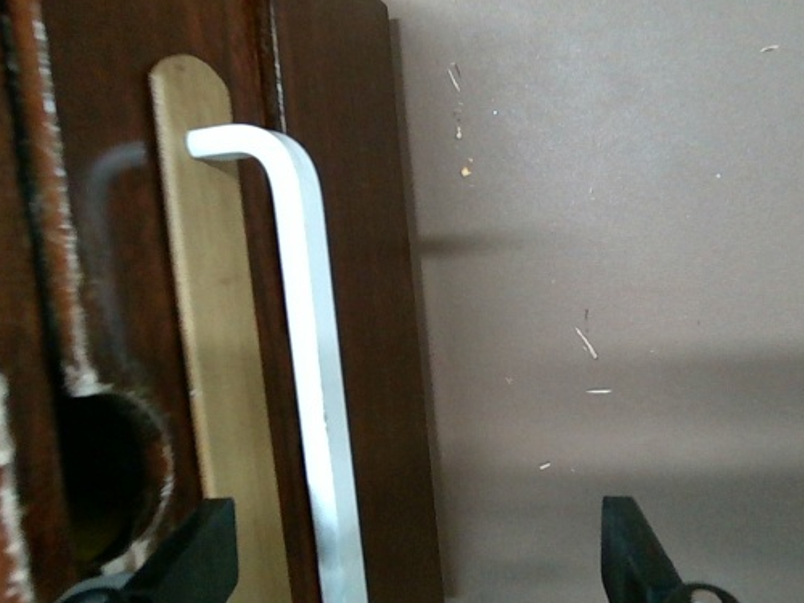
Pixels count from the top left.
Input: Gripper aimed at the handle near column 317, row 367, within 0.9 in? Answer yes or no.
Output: no
